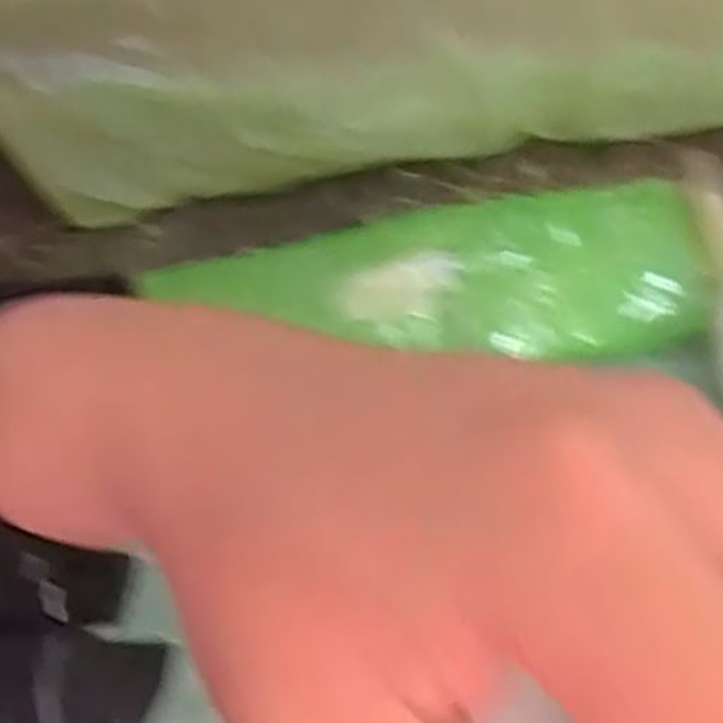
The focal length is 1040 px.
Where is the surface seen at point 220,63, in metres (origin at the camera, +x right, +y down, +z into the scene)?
(-0.040, -0.085, 0.291)

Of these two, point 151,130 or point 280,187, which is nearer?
point 151,130

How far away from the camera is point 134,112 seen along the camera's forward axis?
0.30m

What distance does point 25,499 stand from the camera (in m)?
0.20

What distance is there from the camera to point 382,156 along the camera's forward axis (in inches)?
13.21

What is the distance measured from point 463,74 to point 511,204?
5.2 centimetres

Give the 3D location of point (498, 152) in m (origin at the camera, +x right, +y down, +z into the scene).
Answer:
(0.046, -0.071, 0.343)

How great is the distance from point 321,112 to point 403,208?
46 millimetres

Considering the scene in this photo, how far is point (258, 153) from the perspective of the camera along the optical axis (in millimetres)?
323

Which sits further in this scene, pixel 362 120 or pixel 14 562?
pixel 362 120

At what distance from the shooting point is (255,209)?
13.66 inches

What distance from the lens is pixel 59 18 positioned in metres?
0.28

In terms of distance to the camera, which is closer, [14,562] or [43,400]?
[43,400]

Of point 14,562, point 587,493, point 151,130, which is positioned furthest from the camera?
point 151,130

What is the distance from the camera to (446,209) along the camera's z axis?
340 millimetres

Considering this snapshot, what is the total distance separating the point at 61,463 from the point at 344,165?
17.1 cm

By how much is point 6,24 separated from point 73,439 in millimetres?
144

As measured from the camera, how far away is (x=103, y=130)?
0.31 m

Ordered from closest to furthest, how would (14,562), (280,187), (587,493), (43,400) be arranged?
(587,493) → (43,400) → (14,562) → (280,187)

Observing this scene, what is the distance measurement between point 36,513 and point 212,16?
0.458 ft

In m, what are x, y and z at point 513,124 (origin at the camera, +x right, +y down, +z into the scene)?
(0.050, -0.079, 0.333)

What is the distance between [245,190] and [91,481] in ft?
0.55

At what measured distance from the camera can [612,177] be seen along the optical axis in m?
0.34
